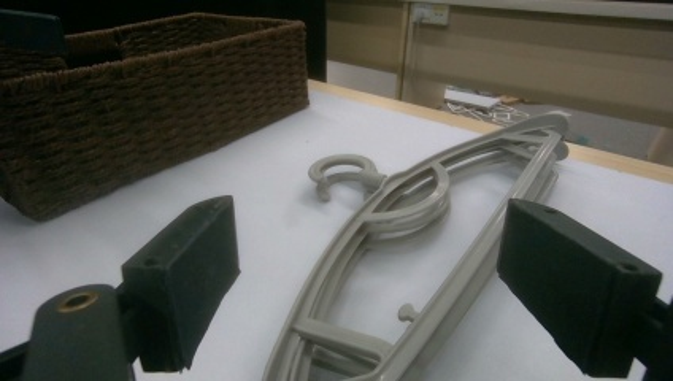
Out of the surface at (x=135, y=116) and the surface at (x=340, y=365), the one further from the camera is the surface at (x=135, y=116).
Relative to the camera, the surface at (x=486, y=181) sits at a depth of 365 mm.
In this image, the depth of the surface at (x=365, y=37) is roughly 1856 mm.
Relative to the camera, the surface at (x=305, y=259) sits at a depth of 275 mm.
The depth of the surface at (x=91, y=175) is 332 mm.
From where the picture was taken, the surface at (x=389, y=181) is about 321 mm away.
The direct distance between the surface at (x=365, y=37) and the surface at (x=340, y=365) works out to 1912 mm.
